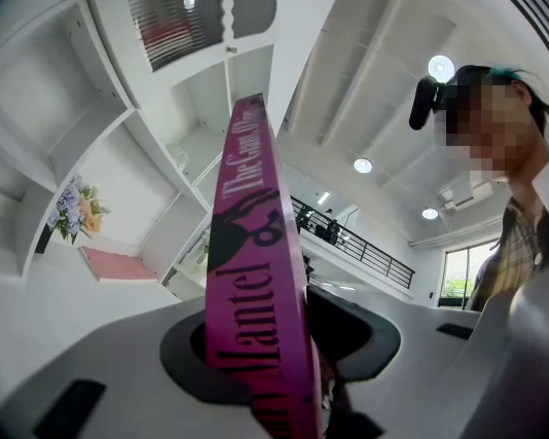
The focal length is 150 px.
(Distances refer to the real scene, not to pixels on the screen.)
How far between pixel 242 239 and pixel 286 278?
0.093 ft

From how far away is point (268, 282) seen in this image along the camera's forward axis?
6.5 cm

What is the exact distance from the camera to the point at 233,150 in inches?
4.15

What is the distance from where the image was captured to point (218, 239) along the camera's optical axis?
7.7 cm

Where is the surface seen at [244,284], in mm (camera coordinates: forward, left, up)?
(65, 13, -29)

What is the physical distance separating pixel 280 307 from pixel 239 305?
0.058 feet

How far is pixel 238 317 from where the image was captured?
2.38 inches

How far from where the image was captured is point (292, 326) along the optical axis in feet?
0.189

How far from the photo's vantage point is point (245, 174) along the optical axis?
0.313ft

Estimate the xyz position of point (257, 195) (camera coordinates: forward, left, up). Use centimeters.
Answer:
(8.7, 1.0, 1.3)

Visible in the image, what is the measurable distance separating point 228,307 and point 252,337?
0.016 meters

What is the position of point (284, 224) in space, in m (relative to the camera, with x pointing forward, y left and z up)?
(0.078, -0.005, -0.003)

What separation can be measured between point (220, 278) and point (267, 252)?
25 mm

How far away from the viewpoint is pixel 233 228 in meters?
0.079

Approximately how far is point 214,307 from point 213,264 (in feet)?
0.066

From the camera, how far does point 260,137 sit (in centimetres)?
10.9

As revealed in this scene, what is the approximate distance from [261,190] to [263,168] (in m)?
0.018

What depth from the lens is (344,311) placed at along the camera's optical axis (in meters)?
0.068
